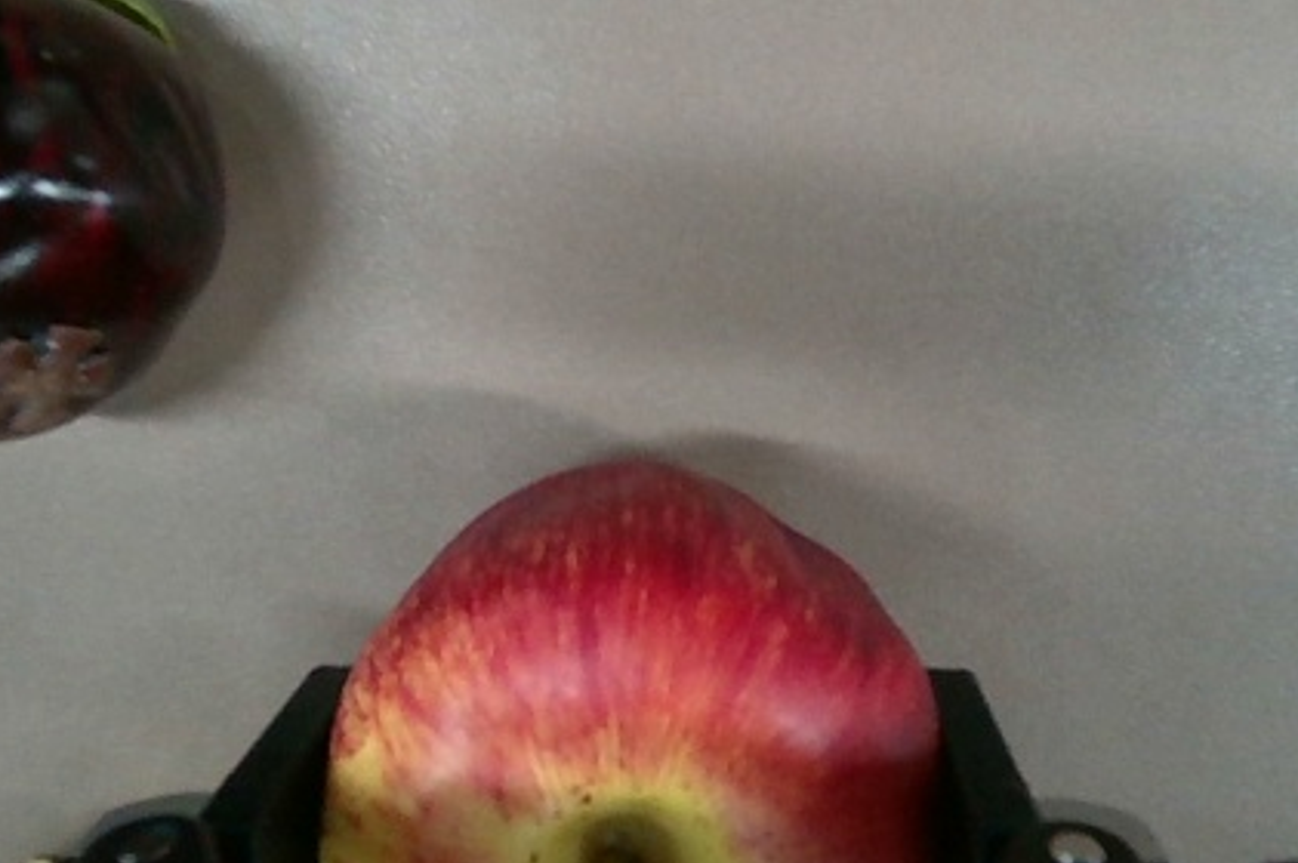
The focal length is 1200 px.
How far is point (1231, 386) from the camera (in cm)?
18.7
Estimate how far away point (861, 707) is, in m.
0.131
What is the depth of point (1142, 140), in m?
0.183
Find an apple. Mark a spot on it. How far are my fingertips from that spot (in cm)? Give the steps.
Where the fingertips would meet: at (640, 757), depth ≈ 16.4 cm
Apple: at (633, 747), depth ≈ 12.4 cm
Forward = object depth − fingertip depth = 12.4 − 16.4 = -4.0 cm
Right of the fingertips ≈ 0.2 cm
Down from the fingertips ≈ -1.6 cm
Distance = √(forward² + right² + down²) = √((-4.0)² + 0.2² + (-1.6)²) = 4.3 cm
